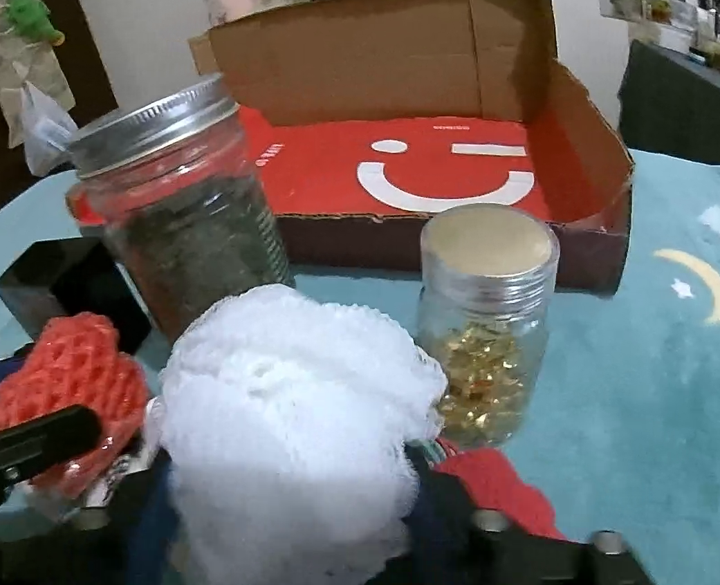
> What's the distance from my viewpoint to the spot at (97, 548)? Measure in mm.
55 mm
> How much further from the camera does the spot at (67, 63) appear to be than the spot at (167, 499)? Measure in mm.
1044 mm
> I want to know how far the spot at (595, 155) is from the camera. Measure in mm.
209 mm
> Which is at less depth: the spot at (200, 157) or the spot at (294, 71)?
the spot at (200, 157)
